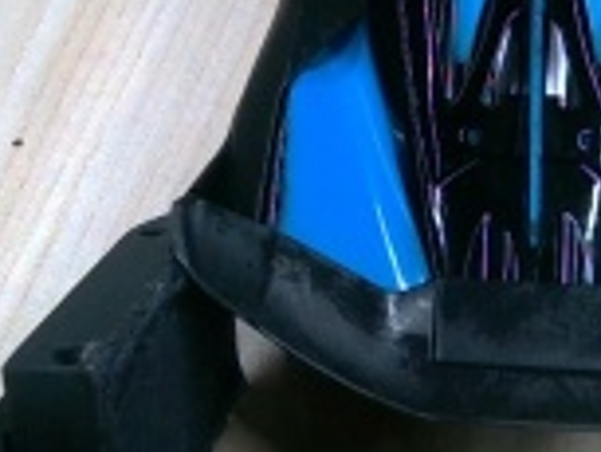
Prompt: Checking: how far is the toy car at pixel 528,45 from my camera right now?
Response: Looks like 3.1 in.

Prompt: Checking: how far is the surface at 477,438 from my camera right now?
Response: Looks like 4.0 in.

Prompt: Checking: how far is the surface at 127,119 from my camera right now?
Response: Looks like 5.2 in.

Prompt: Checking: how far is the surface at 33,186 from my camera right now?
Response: Looks like 5.1 in.

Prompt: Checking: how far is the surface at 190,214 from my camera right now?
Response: Looks like 3.1 in.

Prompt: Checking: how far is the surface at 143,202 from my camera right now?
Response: Looks like 4.9 in.

